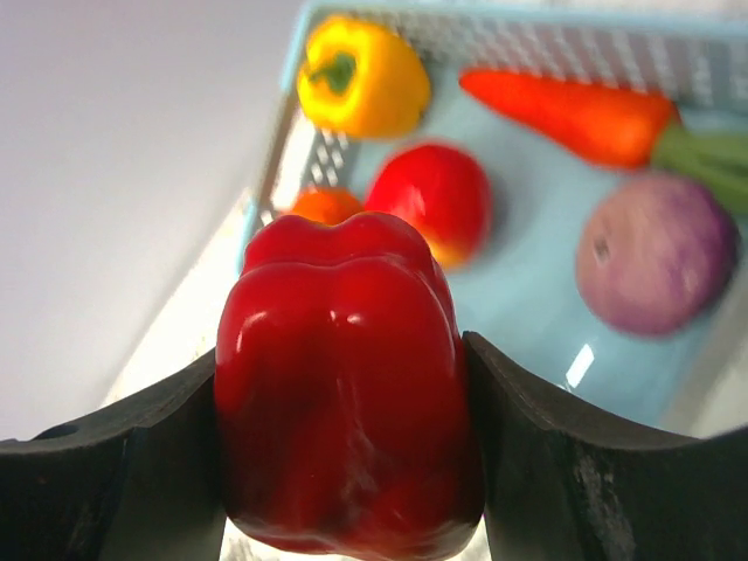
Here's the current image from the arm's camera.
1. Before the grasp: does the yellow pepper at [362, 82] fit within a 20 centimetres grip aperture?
yes
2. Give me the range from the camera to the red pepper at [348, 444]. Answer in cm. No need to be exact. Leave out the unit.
10
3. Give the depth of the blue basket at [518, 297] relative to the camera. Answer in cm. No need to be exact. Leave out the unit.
29
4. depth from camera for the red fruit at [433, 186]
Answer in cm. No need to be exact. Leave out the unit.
26
